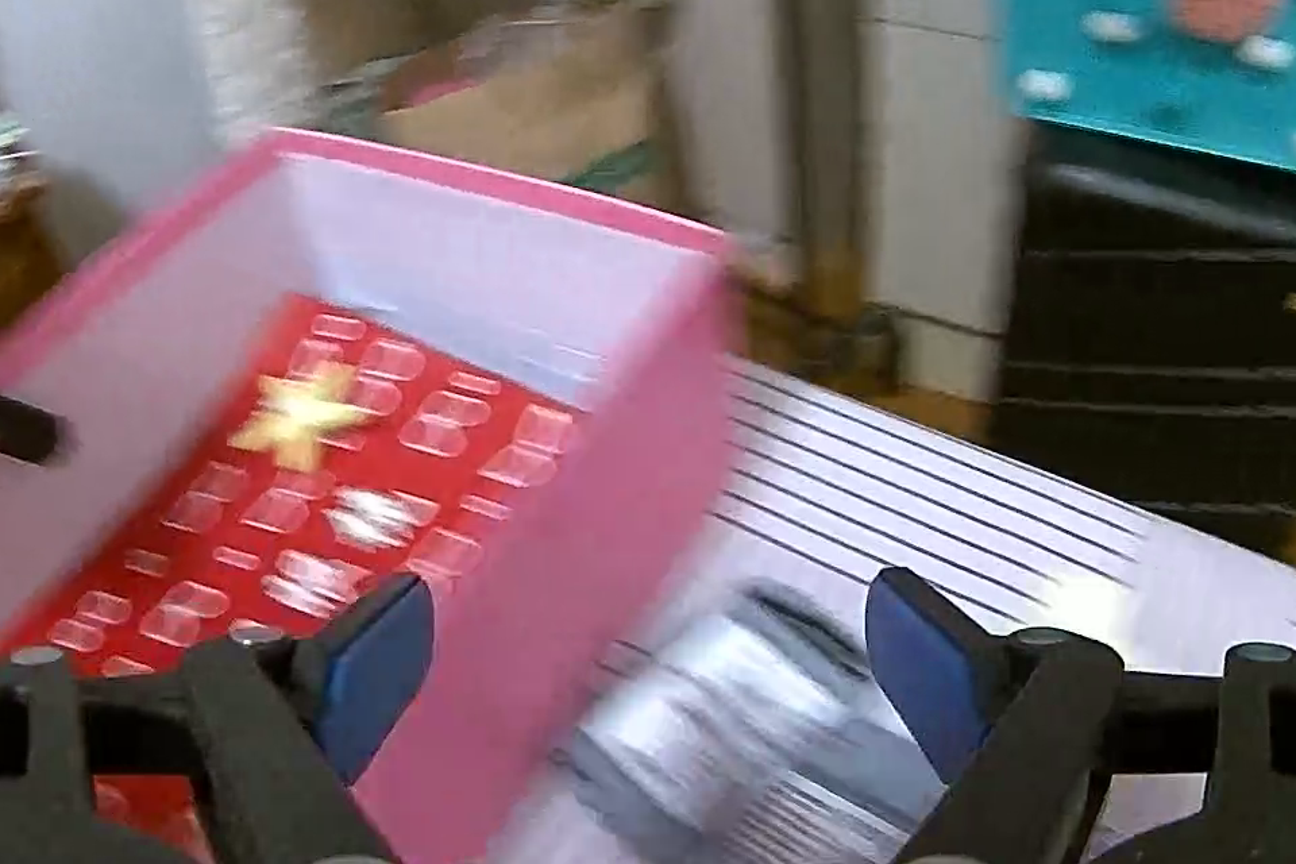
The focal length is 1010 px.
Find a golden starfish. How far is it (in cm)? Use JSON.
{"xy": [309, 408], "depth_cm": 37.5}
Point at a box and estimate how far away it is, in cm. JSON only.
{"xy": [587, 299], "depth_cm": 35.2}
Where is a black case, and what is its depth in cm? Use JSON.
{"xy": [1202, 311], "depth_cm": 73.6}
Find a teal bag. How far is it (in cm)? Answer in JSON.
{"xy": [1187, 6], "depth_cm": 61.8}
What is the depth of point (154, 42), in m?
1.415
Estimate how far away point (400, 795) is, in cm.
20.9
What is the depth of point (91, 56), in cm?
134.0
